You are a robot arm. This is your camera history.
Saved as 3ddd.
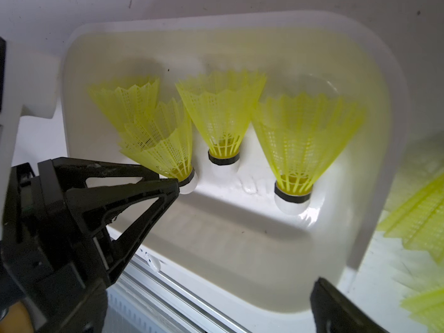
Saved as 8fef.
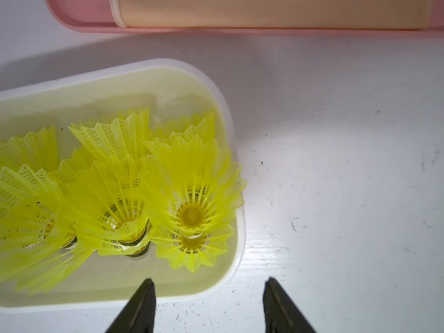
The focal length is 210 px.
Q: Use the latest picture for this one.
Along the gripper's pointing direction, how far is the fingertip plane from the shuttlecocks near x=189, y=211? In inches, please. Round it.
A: 2 in.
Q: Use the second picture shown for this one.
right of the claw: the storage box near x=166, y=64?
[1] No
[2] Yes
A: [1]
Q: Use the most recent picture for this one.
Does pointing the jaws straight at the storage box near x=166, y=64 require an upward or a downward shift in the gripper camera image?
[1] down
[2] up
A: [2]
